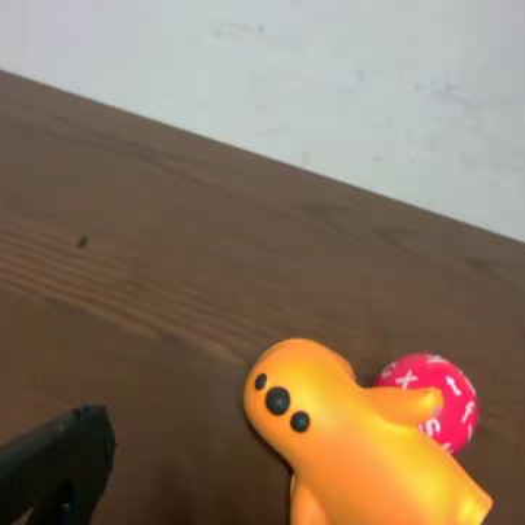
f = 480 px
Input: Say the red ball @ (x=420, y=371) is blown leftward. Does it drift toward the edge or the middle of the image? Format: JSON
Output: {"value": "the middle"}
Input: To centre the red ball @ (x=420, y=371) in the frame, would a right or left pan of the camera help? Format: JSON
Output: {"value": "right"}
